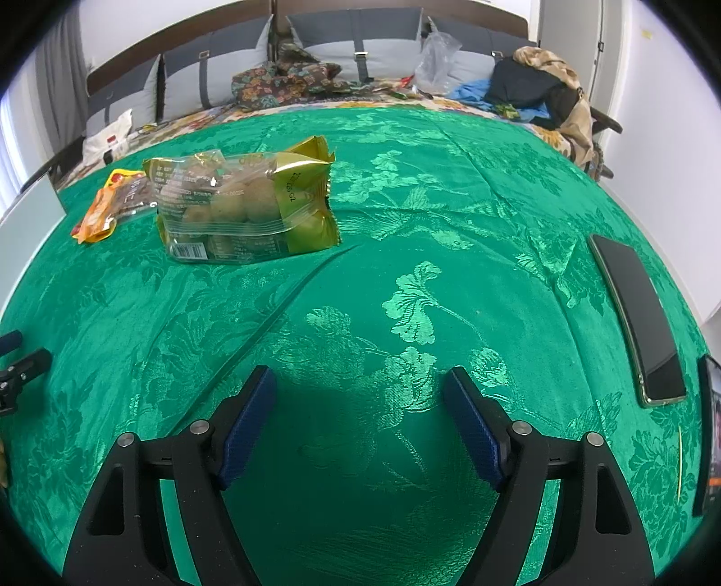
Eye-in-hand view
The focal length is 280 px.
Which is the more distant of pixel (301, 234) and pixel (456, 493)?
pixel (301, 234)

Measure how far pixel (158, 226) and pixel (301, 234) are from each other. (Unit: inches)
4.2

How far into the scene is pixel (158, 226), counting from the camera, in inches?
6.0

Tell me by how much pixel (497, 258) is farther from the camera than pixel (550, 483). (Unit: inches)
3.3

